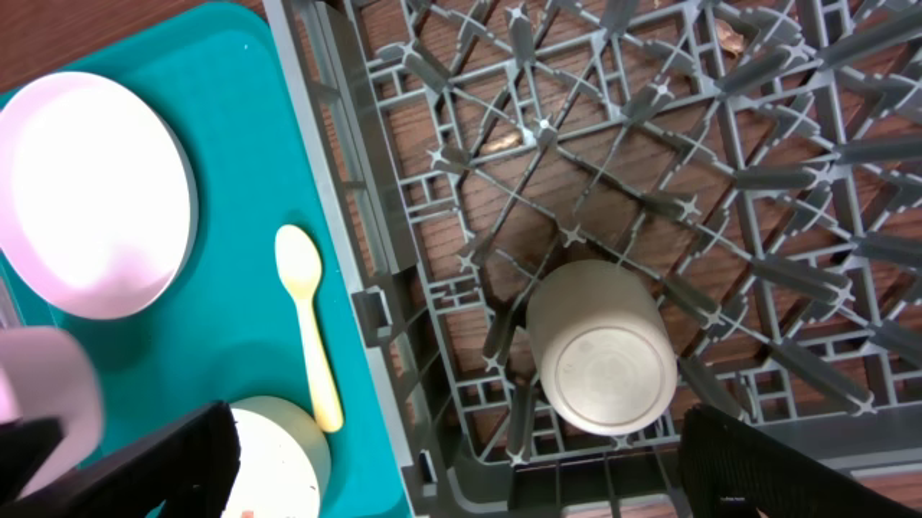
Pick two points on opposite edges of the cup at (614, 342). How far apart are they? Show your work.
True size ~ 5.5 cm
Opposite edges: (539, 368), (663, 326)
Size in pixels = sqrt((663 - 539)**2 + (368 - 326)**2) = 131 px
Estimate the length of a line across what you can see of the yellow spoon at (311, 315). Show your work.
True size ~ 15.7 cm
Opposite edges: (289, 225), (339, 428)
Size in pixels = sqrt((339 - 289)**2 + (428 - 225)**2) = 209 px
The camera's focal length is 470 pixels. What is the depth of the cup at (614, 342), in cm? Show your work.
Distance = focal length * true size / size in pixels = 470 * 5.5 / 131 = 19.7 cm
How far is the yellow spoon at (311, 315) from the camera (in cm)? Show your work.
Distance = focal length * true size / size in pixels = 470 * 15.7 / 209 = 35.3 cm
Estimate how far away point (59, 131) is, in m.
0.365
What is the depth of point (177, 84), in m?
0.345
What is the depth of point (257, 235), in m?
0.350
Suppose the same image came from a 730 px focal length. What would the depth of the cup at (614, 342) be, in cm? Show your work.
Distance = focal length * true size / size in pixels = 730 * 5.5 / 131 = 30.6 cm
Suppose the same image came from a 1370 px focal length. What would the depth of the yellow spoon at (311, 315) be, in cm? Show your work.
Distance = focal length * true size / size in pixels = 1370 * 15.7 / 209 = 102.9 cm
